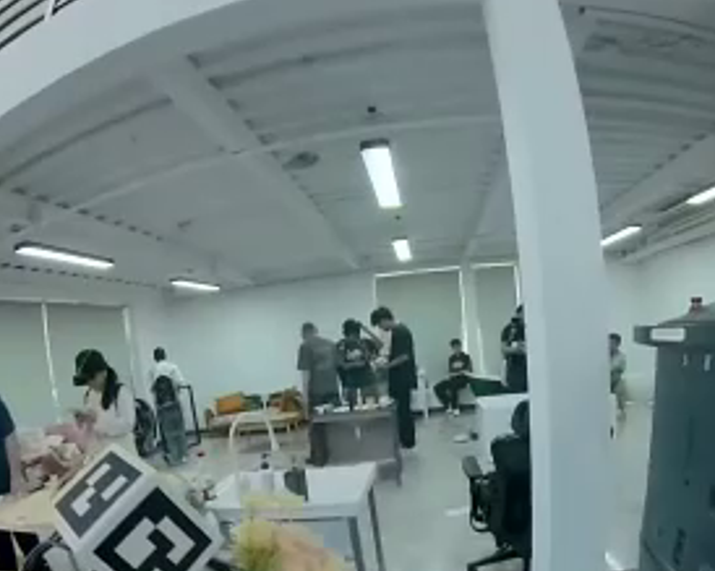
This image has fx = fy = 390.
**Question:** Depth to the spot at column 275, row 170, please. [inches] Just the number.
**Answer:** 134.8

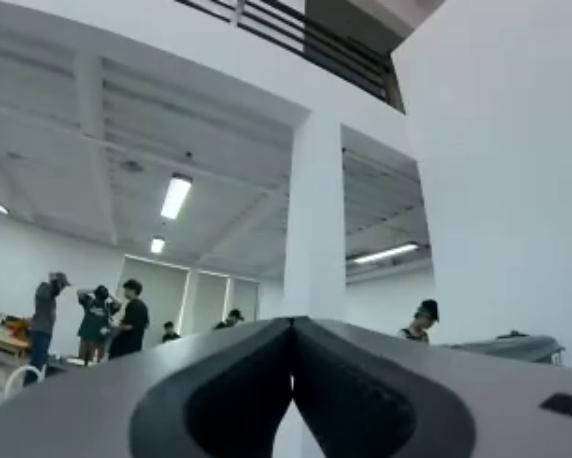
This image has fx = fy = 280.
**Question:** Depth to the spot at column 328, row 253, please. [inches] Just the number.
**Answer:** 53.7

